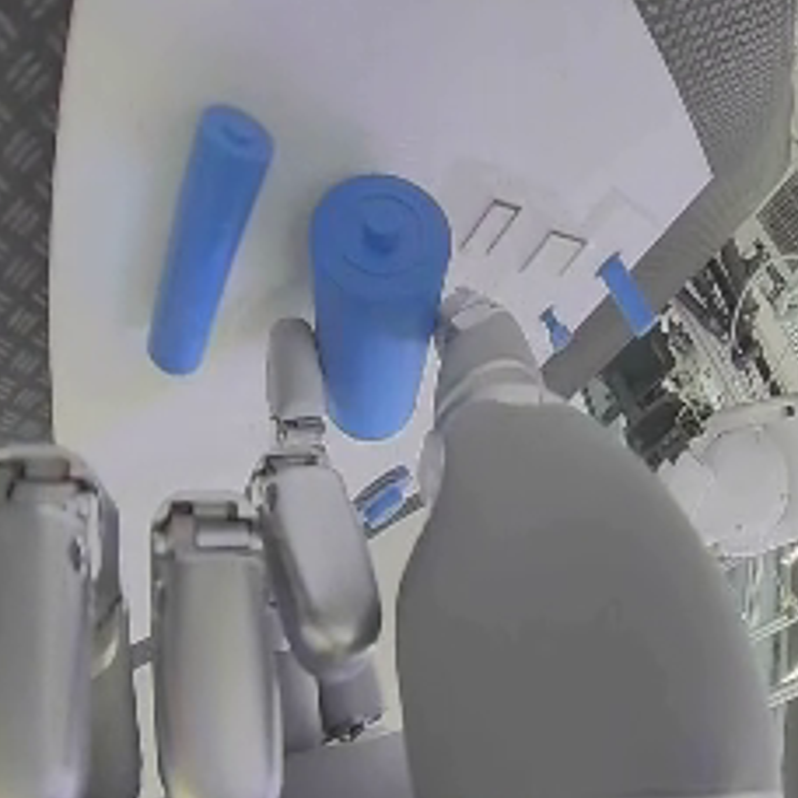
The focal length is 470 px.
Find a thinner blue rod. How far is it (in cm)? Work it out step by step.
Pixel: (211, 239)
Edge pixels: (159, 366), (243, 114)
Size in pixels = √((243 - 159)² + (366 - 114)²) = 266 px
Actual size ≈ 4.8 cm
Distance = focal length × actual size / size in pixels = 470 × 4.8 / 266 = 8.5 cm
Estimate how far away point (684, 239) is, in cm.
38.8
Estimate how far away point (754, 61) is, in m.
0.177
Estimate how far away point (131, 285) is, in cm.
9.2
